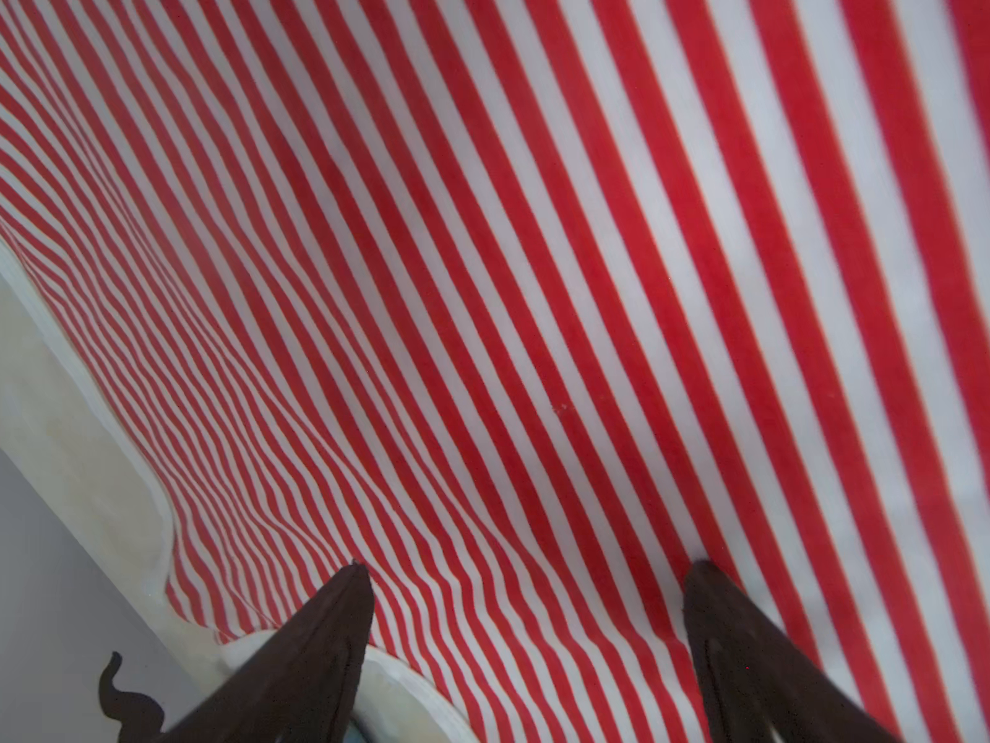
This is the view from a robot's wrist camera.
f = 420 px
Q: Tell me how much farther the gripper must advance to line up with the striped cloth at (536,300).
A: Along where the gripper points, the separation between its tips and the striped cloth at (536,300) is 20 millimeters.
Q: The gripper needs to line up with the striped cloth at (536,300); what side-to-side move does that take?
A: Relative to the jaws, the side-to-side position of the striped cloth at (536,300) is 3 millimeters to the right.
Q: in gripper frame, up/down to the striped cloth at (536,300)?
A: In the wrist camera image, the vertical offset of the striped cloth at (536,300) from the gripper's pointing line is 60 millimeters up.
